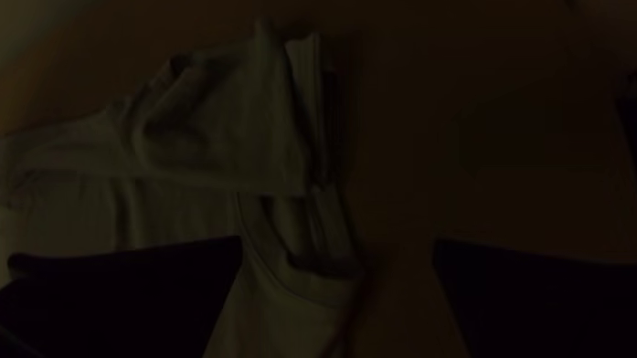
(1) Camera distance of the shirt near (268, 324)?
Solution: 0.219 m
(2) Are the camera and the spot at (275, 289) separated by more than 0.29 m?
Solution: no
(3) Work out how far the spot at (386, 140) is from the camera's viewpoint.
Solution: 0.239 m
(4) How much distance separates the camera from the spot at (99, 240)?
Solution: 0.262 m
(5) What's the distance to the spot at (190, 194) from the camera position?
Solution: 0.255 m
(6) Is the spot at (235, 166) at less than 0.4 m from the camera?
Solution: yes
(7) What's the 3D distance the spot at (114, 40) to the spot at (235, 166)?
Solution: 0.294 m
